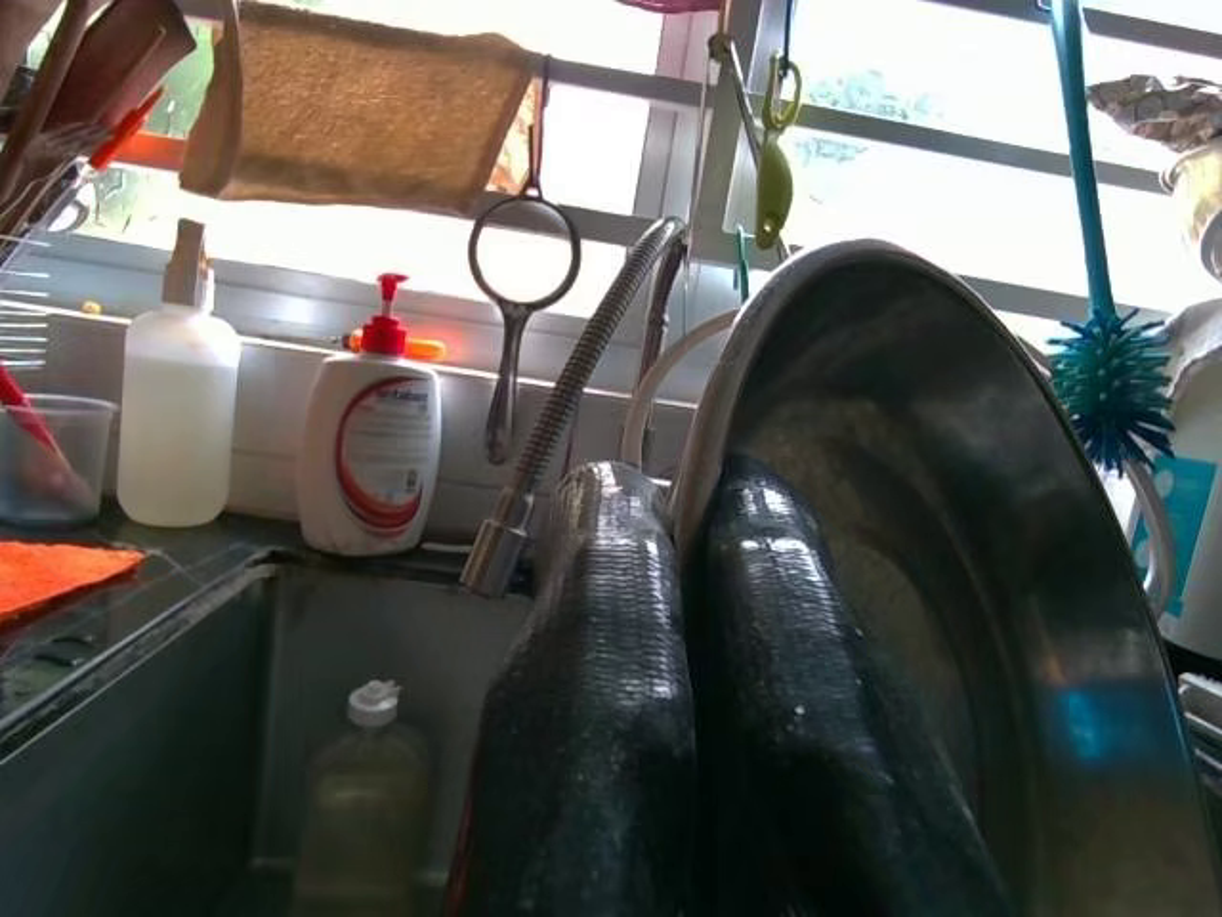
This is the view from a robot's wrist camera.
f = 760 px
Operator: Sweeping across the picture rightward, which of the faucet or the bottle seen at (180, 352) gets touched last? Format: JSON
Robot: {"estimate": "the faucet"}
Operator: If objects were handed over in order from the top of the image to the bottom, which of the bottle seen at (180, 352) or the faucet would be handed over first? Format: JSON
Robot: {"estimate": "the bottle"}
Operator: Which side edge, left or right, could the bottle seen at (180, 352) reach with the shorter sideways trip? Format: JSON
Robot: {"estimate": "left"}
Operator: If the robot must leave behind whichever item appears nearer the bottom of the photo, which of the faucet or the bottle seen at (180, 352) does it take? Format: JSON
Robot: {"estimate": "the bottle"}
